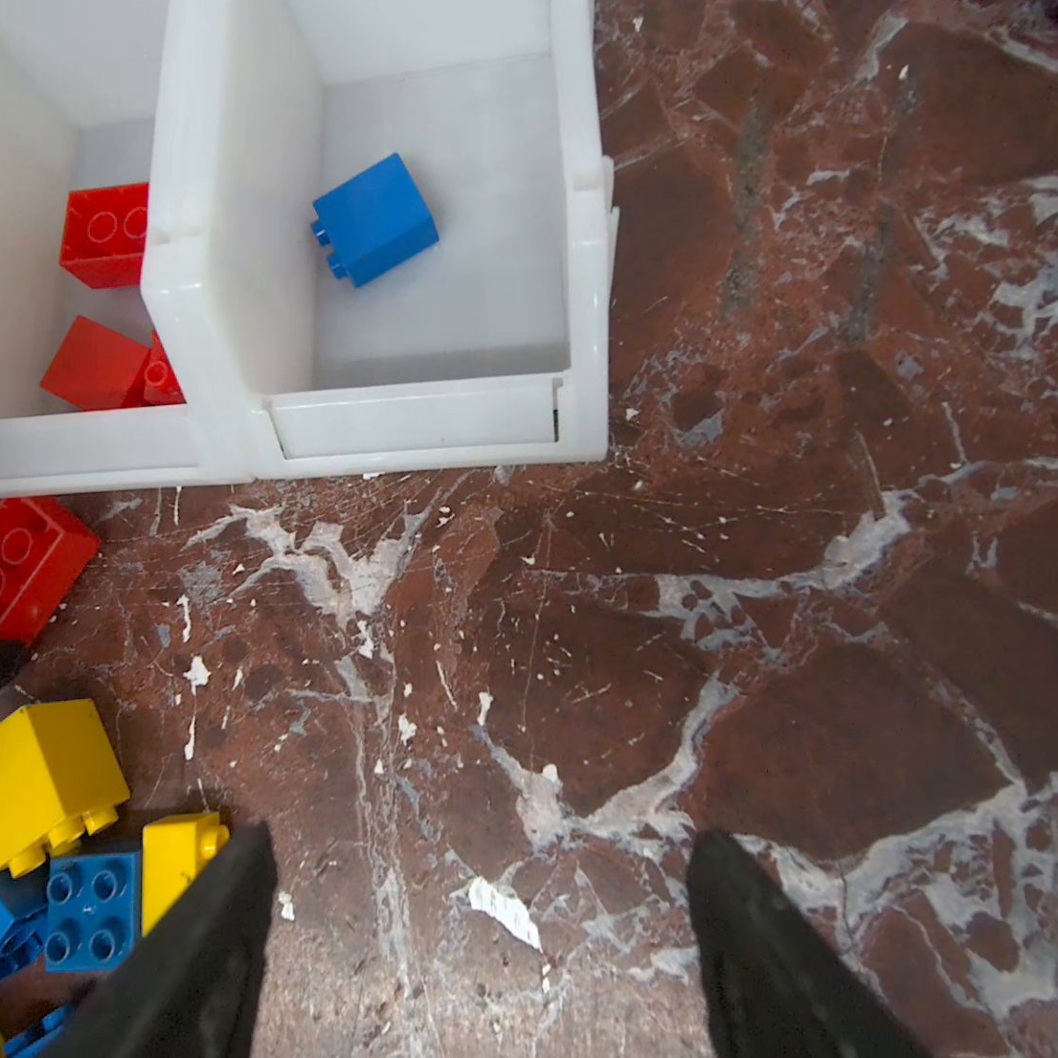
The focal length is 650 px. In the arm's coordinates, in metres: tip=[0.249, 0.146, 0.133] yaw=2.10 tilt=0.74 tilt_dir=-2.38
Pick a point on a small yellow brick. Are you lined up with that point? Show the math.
Small yellow brick: pixel (186, 840)
Spot straight below the gripper: (554, 748)
Offset right in the image ≈ -0.121 m
Offset up in the image ≈ -0.028 m
Image right, in the arm's axes = (cos(yaw), sin(yaw)) = (cos(2.10), sin(2.10)) = (-0.505, 0.863)
Image up, in the arm's axes = (-sin(yaw), cos(yaw)) = (-0.863, -0.505)
Move = offset right × image right + offset up × image up = -0.121 × (-0.505, 0.863) + (-0.028) × (-0.863, -0.505) = (0.085, -0.090) m
Target = tip + move = (0.249, 0.146) + (0.085, -0.090) = (0.334, 0.056) m
Distance to move = √(0.085² + (-0.090)²) = 0.124 m
Lined up (within 0.02 m)? 0.124 ≥ 0.02, so no
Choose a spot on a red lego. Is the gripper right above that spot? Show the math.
Red lego: pixel (33, 549)
Spot straight below the gripper: (554, 748)
Offset right in the image ≈ -0.188 m
Offset up in the image ≈ 0.063 m
Image right, in the arm's axes = (cos(yaw), sin(yaw)) = (cos(2.10), sin(2.10)) = (-0.505, 0.863)
Image up, in the arm's axes = (-sin(yaw), cos(yaw)) = (-0.863, -0.505)
Move = offset right × image right + offset up × image up = -0.188 × (-0.505, 0.863) + 0.063 × (-0.863, -0.505) = (0.041, -0.194) m
Target = tip + move = (0.249, 0.146) + (0.041, -0.194) = (0.290, -0.048) m
Distance to move = √(0.041² + (-0.194)²) = 0.198 m
Lined up (within 0.02 m)? 0.198 ≥ 0.02, so no
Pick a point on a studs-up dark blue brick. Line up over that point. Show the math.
Studs-up dark blue brick: pixel (90, 880)
Spot straight below the gripper: (554, 748)
Offset right in the image ≈ -0.151 m
Offset up in the image ≈ -0.040 m
Image right, in the arm's axes = (cos(yaw), sin(yaw)) = (cos(2.10), sin(2.10)) = (-0.505, 0.863)
Image up, in the arm's axes = (-sin(yaw), cos(yaw)) = (-0.863, -0.505)
Move = offset right × image right + offset up × image up = -0.151 × (-0.505, 0.863) + (-0.040) × (-0.863, -0.505) = (0.111, -0.110) m
Target = tip + move = (0.249, 0.146) + (0.111, -0.110) = (0.360, 0.036) m
Distance to move = √(0.111² + (-0.110)²) = 0.156 m
Already lined up (within 0.02 m)? 0.156 ≥ 0.02, so no
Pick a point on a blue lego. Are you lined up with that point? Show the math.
Blue lego: pixel (371, 222)
Spot straight below the gripper: (554, 748)
Offset right in the image ≈ -0.064 m
Offset up in the image ≈ 0.179 m
Image right, in the arm's axes = (cos(yaw), sin(yaw)) = (cos(2.10), sin(2.10)) = (-0.505, 0.863)
Image up, in the arm's axes = (-sin(yaw), cos(yaw)) = (-0.863, -0.505)
Move = offset right × image right + offset up × image up = -0.064 × (-0.505, 0.863) + 0.179 × (-0.863, -0.505) = (-0.122, -0.146) m
Target = tip + move = (0.249, 0.146) + (-0.122, -0.146) = (0.127, 0.000) m
Distance to move = √((-0.122)² + (-0.146)²) = 0.190 m
Lined up (within 0.02 m)? 0.190 ≥ 0.02, so no
